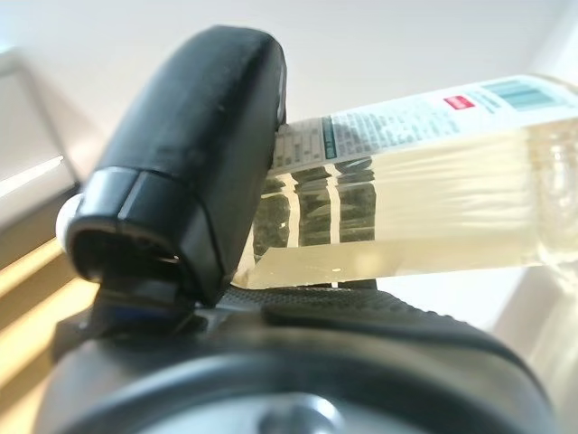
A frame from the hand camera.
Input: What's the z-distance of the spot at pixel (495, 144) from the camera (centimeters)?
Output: 7.8 cm
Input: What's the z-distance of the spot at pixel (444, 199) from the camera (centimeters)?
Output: 8.5 cm
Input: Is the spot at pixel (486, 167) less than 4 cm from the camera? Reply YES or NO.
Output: NO
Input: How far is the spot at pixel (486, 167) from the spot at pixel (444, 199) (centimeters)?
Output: 1.4 cm
